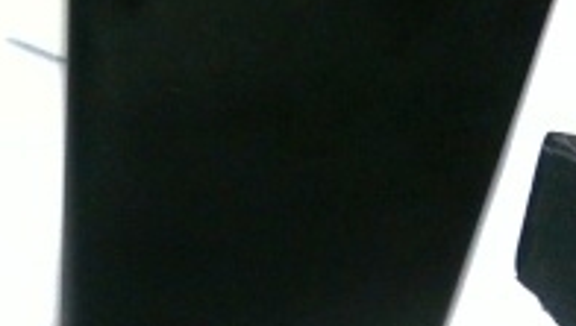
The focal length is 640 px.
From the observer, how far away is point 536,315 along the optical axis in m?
0.267

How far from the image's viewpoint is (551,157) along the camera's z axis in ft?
0.328

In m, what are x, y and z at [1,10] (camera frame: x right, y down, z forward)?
(-0.155, -0.083, 0.322)

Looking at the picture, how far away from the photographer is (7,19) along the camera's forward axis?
12.79 inches

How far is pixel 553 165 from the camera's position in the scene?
99mm

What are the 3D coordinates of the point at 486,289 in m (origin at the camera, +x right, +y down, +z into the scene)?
(0.076, 0.050, 0.272)

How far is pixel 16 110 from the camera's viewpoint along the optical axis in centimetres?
31.0

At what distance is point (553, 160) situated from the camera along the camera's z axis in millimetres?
99

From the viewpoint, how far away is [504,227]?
295 millimetres

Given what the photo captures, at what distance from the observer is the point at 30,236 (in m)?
0.261

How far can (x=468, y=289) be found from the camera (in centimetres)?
27.1
